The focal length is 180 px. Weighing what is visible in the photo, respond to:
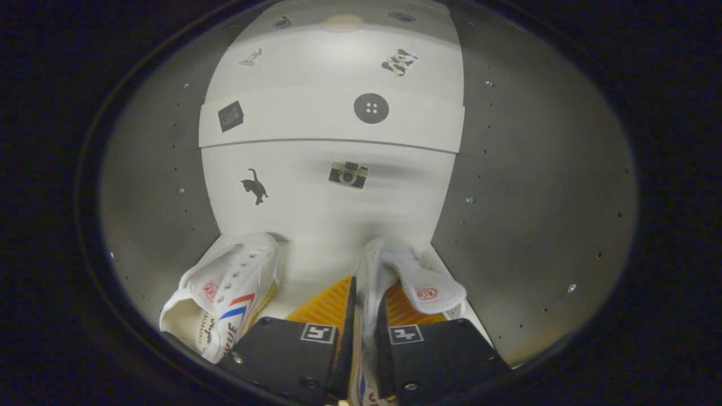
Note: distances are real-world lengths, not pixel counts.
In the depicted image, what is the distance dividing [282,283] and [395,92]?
0.933 ft

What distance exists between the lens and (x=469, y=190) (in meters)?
0.191

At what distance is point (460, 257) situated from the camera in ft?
0.651

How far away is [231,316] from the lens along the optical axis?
3.39 inches

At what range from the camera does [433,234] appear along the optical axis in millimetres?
269

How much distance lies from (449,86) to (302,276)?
1.077ft

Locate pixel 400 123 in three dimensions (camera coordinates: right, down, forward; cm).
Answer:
(3.8, -11.5, 18.8)

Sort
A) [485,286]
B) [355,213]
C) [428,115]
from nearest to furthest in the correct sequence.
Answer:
[485,286] < [428,115] < [355,213]

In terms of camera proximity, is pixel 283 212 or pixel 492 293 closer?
pixel 492 293

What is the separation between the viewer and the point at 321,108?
0.171m

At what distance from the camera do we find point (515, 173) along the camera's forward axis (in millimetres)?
119

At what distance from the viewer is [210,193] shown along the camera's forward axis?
0.647 ft

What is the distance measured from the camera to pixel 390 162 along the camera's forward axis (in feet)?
0.691

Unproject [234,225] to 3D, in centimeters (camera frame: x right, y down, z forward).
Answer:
(-20.0, 2.6, 22.8)

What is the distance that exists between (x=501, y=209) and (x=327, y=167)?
0.630 ft

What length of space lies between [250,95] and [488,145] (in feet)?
0.916

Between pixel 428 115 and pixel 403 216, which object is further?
pixel 403 216

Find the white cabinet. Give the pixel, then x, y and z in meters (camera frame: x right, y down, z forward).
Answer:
(333, 214), at (-0.044, 0.006, 0.236)
